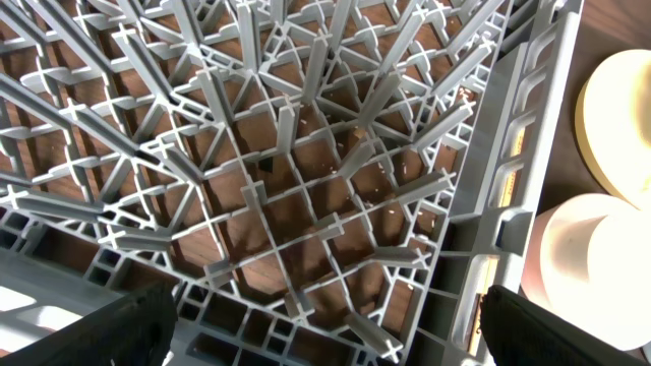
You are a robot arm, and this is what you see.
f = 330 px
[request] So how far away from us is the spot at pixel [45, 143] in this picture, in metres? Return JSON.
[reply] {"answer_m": 0.257}
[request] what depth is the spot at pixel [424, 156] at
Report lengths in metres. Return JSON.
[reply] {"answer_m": 0.296}
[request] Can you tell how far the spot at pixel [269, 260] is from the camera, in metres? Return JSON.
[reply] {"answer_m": 0.267}
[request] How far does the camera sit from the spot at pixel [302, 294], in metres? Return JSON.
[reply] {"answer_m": 0.259}
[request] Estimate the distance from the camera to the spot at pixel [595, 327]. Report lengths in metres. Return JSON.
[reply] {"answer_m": 0.232}
